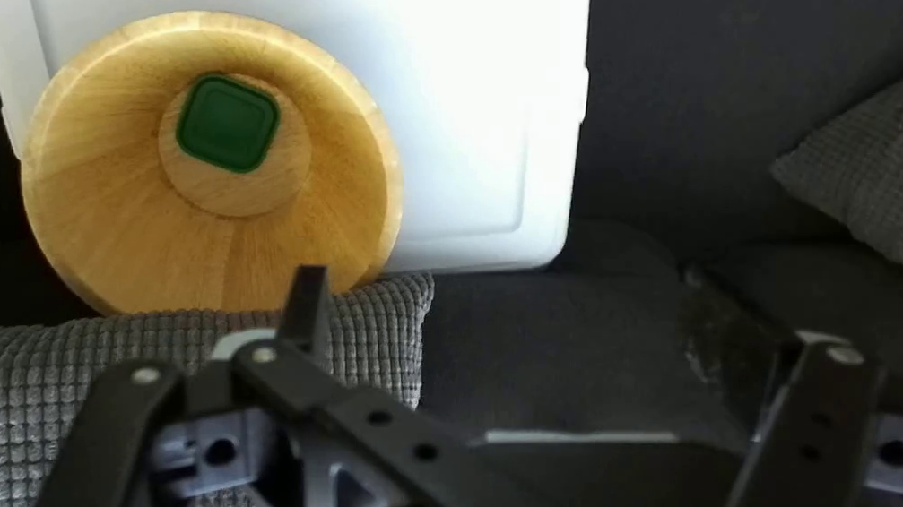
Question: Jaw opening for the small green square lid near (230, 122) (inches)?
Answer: 4in

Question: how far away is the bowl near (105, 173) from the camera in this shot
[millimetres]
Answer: 608mm

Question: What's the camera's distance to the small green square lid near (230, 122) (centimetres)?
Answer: 66cm

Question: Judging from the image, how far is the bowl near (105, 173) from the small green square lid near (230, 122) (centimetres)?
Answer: 13cm

